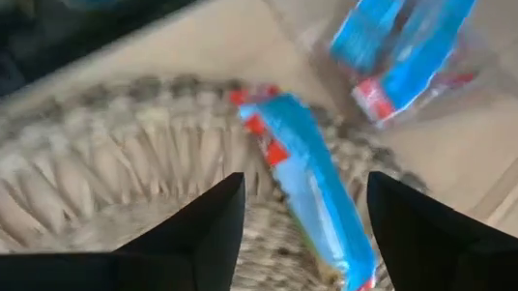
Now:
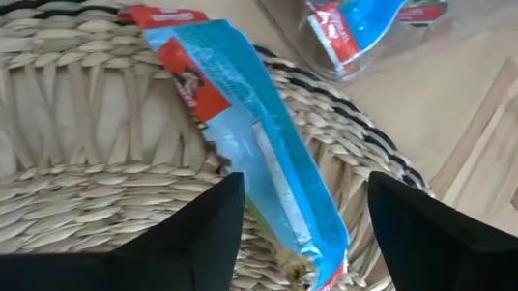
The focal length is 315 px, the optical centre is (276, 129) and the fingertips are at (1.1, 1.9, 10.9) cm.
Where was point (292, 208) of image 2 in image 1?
[330, 232]
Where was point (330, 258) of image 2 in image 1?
[358, 272]
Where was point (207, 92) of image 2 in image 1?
[276, 147]
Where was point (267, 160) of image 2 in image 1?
[314, 196]
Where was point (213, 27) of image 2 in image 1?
[282, 103]
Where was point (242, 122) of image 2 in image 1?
[298, 168]
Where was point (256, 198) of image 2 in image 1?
[306, 224]
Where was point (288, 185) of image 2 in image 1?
[329, 214]
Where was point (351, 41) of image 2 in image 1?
[389, 104]
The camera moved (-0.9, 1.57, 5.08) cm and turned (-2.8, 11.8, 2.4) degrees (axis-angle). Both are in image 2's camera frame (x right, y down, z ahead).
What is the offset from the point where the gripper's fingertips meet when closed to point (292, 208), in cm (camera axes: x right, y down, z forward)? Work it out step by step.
In image 1: (330, 232)
Lens distortion: small, but the point shifts too little to triangulate reliably
Depth ≈ 11.1 cm
Right of the camera = (x − centre x) × depth / focal length = (292 − 276) × 11.1 / 315 = 0.6 cm
Down from the camera = (y − centre y) × depth / focal length = (208 − 129) × 11.1 / 315 = 2.8 cm
Offset = (right, down, depth) − fingertips = (0.6, 2.8, 11.1) − (1.1, 1.9, 10.9) = (-0.5, 0.9, 0.2) cm
Between the fingers? yes
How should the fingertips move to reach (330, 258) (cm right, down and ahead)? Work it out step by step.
In image 1: (358, 272)
Lens distortion: small
Without the rotation = (358, 272) rotated by (2.8, -11.8, -2.4) degrees = (296, 247)
Parallax in x = 296 − 330 = -34 px
Pixels from centre = 296 − 276 = 20 px
Depth = (focal length × move right − pixels from centre × move ahead) / parallax = (315 × (-0.9) − 20 × 5.08) / (-34) = (-283.5 − 101.6) / (-34) = -385.1 / (-34) = 11.3 cm
Right of the camera = (x − centre x) × depth / focal length = (330 − 276) × 11.3 / 315 = 1.9 cm
Down from the camera = (y − centre y) × depth / focal length = (258 − 129) × 11.3 / 315 = 4.6 cm
Offset = (right, down, depth) − fingertips = (1.9, 4.6, 11.3) − (1.1, 1.9, 10.9) = (0.8, 2.7, 0.4) cm
Between the fingers? no
